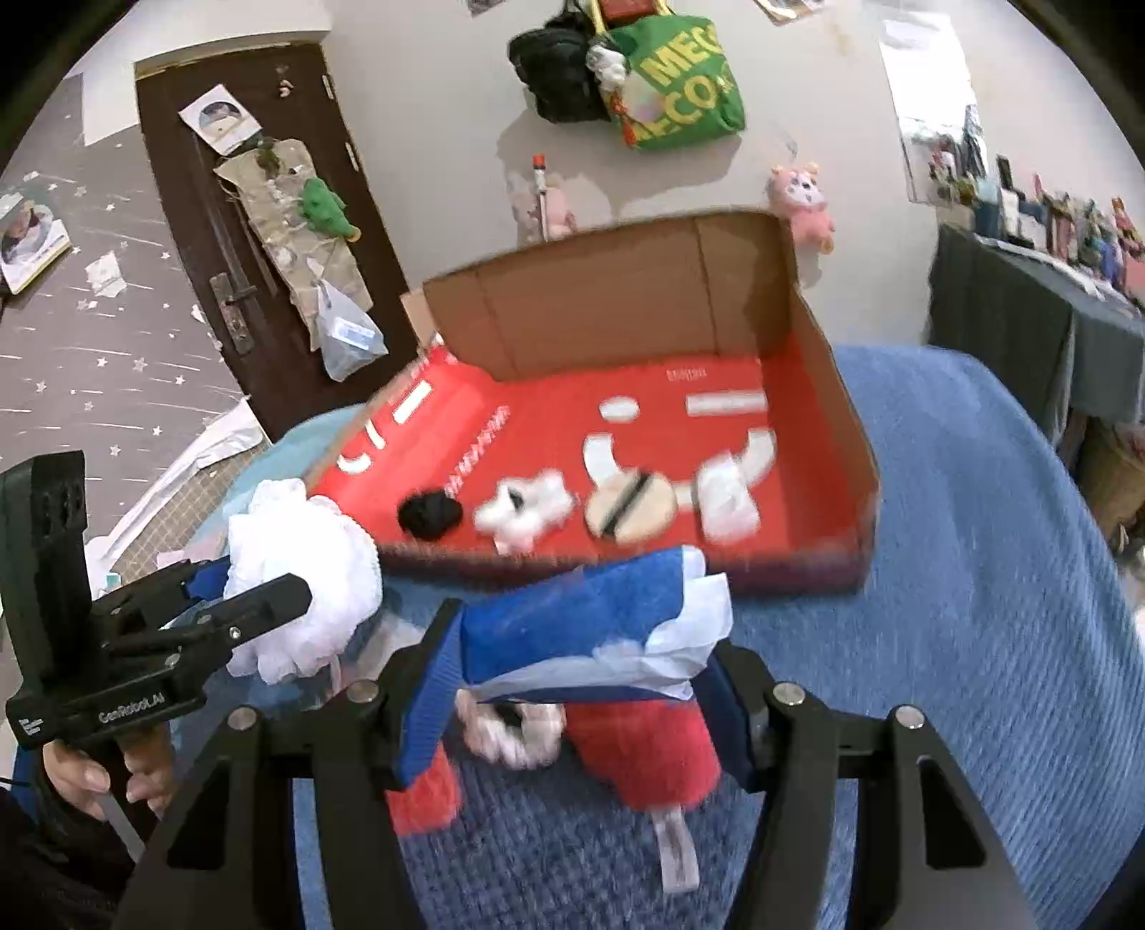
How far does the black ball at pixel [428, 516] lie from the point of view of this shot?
approximately 27.2 centimeters

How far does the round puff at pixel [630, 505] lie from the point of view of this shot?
approximately 24.5 centimeters

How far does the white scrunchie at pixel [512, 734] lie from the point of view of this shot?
approximately 15.4 centimeters

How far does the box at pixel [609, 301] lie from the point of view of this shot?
approximately 36.2 centimeters

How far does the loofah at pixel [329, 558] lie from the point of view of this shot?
approximately 16.9 centimeters

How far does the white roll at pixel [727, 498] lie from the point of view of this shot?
approximately 21.7 centimeters

